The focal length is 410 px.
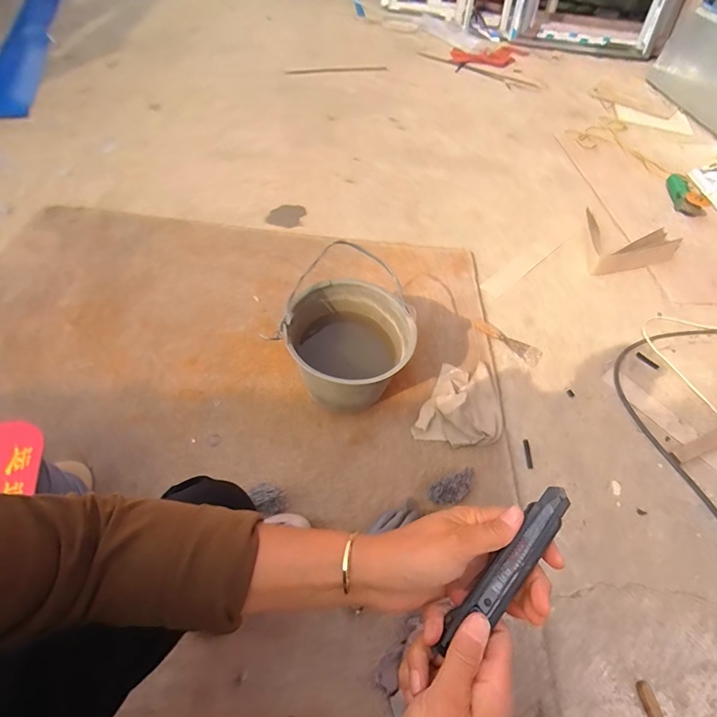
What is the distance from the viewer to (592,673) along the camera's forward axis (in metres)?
0.750

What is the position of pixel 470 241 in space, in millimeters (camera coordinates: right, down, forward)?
(403, -422, 1478)

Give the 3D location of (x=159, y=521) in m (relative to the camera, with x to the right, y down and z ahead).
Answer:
(-0.156, 0.128, 0.324)

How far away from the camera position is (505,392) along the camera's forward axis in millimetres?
1091

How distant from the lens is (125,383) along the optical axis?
40.60 inches

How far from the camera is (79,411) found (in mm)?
972

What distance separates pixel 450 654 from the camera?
0.937 feet

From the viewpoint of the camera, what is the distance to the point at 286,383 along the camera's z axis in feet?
3.433

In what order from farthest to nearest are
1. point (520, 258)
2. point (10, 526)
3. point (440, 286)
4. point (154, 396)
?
point (520, 258) > point (440, 286) > point (154, 396) > point (10, 526)

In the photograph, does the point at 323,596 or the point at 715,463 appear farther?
the point at 715,463

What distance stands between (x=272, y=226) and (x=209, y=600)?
49.43 inches

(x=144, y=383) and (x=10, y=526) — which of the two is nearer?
(x=10, y=526)

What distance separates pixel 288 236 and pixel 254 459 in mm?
776

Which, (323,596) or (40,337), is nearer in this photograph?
(323,596)

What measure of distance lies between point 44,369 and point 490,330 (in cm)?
118.5

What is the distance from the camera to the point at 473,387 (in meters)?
1.065

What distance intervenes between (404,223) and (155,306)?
0.846m

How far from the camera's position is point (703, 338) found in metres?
1.295

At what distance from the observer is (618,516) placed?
0.925 metres

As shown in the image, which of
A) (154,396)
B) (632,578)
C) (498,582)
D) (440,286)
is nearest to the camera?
(498,582)

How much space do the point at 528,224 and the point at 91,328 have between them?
1.526m

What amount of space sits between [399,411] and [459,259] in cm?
63.5

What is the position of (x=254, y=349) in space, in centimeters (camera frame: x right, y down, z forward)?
(-27.7, -2.4, 109.5)
